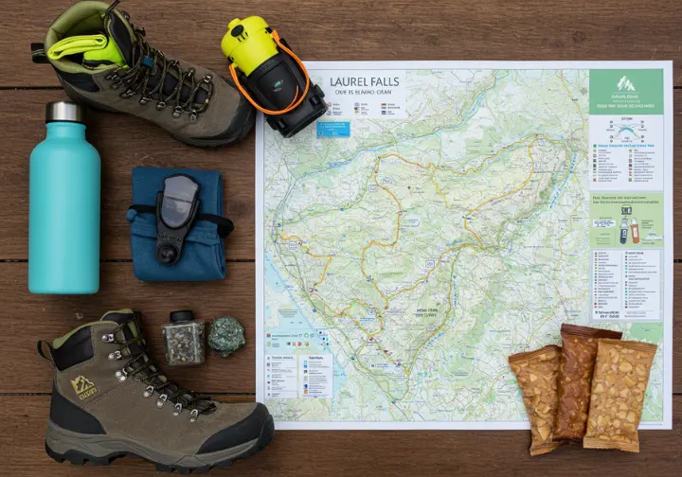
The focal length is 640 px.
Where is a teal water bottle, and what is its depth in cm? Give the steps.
Location: (64, 207)
Opposite edges: (62, 292), (64, 101)
Apparent size = √((64 − 62)² + (292 − 101)²) = 191 px
Actual size ≈ 23.5 cm
Distance = focal length × actual size / apparent size = 640 × 23.5 / 191 = 78.7 cm
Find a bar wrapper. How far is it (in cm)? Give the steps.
Location: (577, 379)
Opposite edges: (566, 438), (585, 326)
Apparent size = √((585 − 566)² + (438 − 326)²) = 114 px
Actual size ≈ 14.6 cm
Distance = focal length × actual size / apparent size = 640 × 14.6 / 114 = 82.0 cm
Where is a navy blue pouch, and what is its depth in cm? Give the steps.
Location: (194, 242)
Opposite edges: (156, 167), (198, 280)
Apparent size = √((198 − 156)² + (280 − 167)²) = 121 px
Actual size ≈ 15.2 cm
Distance = focal length × actual size / apparent size = 640 × 15.2 / 121 = 80.4 cm
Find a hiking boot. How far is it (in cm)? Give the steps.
Location: (138, 406)
Opposite edges: (40, 353), (256, 451)
Apparent size = √((256 − 40)² + (451 − 353)²) = 237 px
Actual size ≈ 29.6 cm
Distance = focal length × actual size / apparent size = 640 × 29.6 / 237 = 79.9 cm
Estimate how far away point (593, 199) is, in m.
0.854
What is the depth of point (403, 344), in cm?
85.3
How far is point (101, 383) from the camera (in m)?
0.801
